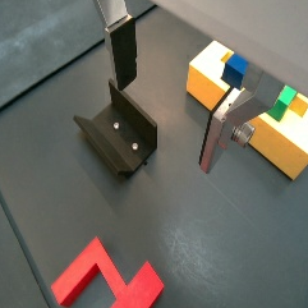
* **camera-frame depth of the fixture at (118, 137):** 36.3 cm
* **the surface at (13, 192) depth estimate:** 32.1 cm
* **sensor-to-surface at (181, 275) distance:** 26.9 cm
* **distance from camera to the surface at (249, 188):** 32.7 cm
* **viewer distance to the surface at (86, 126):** 34.0 cm
